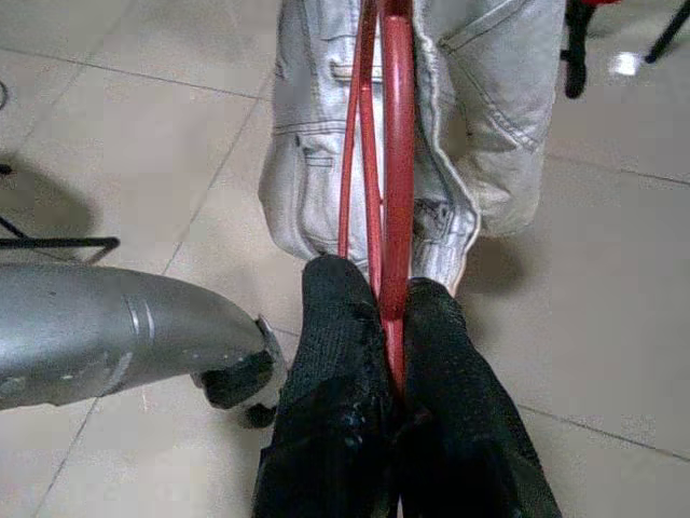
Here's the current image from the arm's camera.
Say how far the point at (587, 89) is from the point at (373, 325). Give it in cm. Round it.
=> Approximately 114 cm
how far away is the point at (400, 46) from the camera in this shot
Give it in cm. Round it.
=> Approximately 7 cm
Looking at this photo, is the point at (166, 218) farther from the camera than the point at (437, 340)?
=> Yes
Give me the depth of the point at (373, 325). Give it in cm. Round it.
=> Approximately 7 cm
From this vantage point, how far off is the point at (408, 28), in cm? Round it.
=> Approximately 7 cm
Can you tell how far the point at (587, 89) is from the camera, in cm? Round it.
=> Approximately 99 cm
